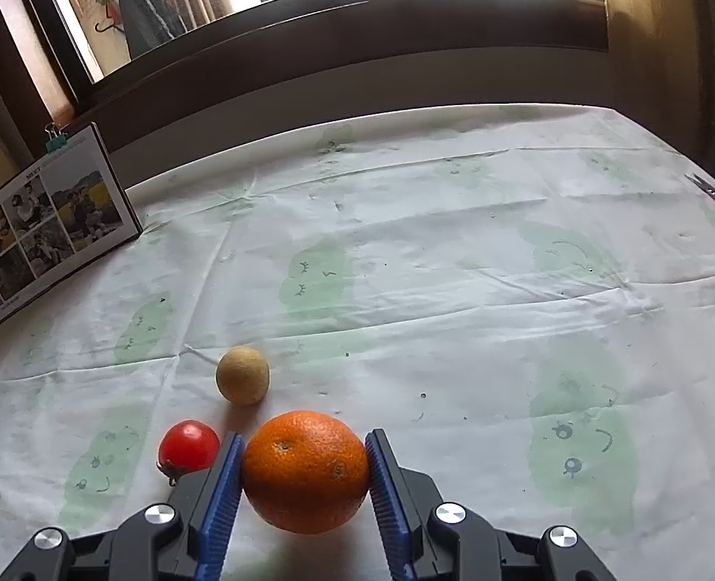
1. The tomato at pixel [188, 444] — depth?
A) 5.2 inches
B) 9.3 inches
A) 5.2 inches
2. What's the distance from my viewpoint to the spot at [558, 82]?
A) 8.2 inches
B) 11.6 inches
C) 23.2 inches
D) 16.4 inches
C) 23.2 inches
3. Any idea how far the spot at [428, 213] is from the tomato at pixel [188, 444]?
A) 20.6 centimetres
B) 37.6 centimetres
A) 20.6 centimetres
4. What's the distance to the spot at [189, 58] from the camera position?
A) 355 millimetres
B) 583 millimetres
B) 583 millimetres
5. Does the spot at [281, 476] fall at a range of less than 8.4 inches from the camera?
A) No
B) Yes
B) Yes
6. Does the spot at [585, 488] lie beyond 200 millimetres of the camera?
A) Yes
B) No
B) No
